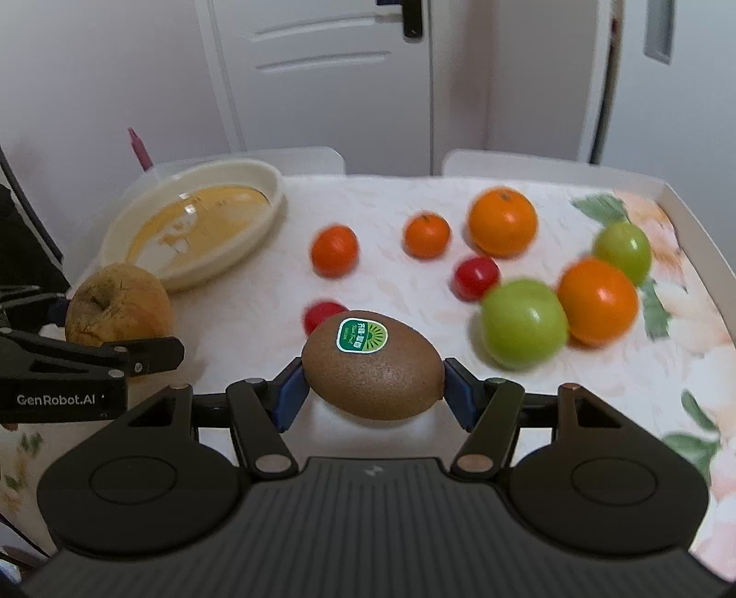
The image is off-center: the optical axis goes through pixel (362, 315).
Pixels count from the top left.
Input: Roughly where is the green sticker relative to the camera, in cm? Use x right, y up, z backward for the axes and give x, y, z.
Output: -0.6, -1.9, -12.8
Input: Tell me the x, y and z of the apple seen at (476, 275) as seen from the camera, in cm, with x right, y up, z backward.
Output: 6.9, 0.6, -21.8
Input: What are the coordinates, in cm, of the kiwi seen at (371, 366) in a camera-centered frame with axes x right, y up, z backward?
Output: 0.0, -2.9, -11.9
